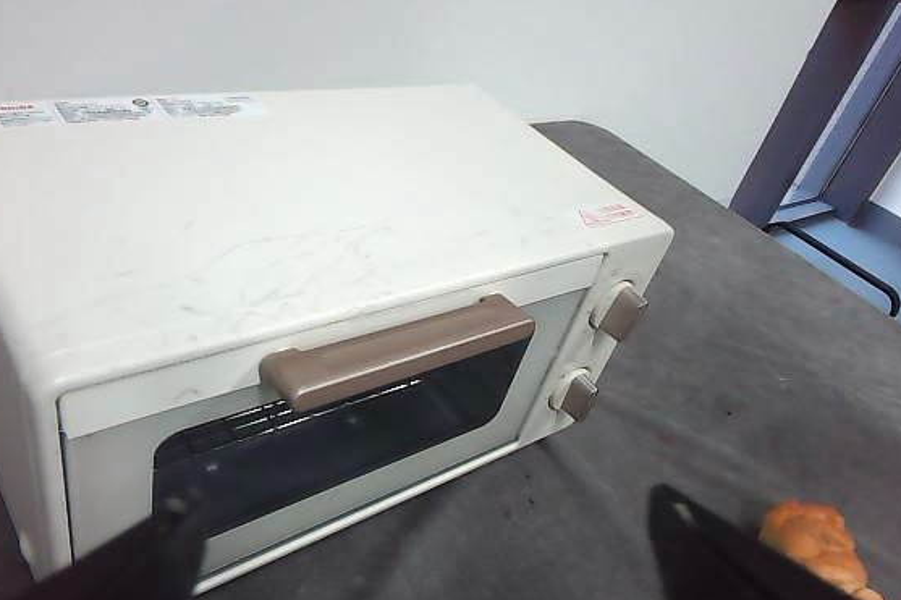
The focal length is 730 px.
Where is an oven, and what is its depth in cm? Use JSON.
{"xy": [274, 285], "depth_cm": 30.6}
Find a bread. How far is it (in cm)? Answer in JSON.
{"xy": [820, 549], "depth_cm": 48.7}
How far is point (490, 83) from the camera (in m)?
0.976
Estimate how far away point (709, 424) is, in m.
0.646
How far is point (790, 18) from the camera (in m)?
1.336
